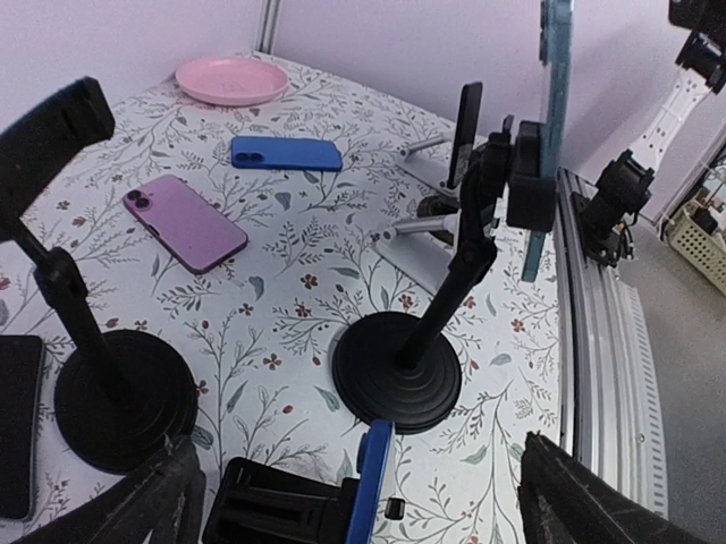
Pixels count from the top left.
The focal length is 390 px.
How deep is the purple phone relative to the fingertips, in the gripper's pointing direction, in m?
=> 0.283 meters from the fingertips.
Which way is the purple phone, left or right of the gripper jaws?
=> The answer is left.
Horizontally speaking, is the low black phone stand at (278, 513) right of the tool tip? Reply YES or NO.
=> NO.
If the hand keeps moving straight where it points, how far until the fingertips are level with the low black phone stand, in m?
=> 0.040 meters in the pointing direction.
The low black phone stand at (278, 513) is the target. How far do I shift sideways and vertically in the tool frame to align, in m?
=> The gripper should go 0.044 meters left and 0.109 meters down.
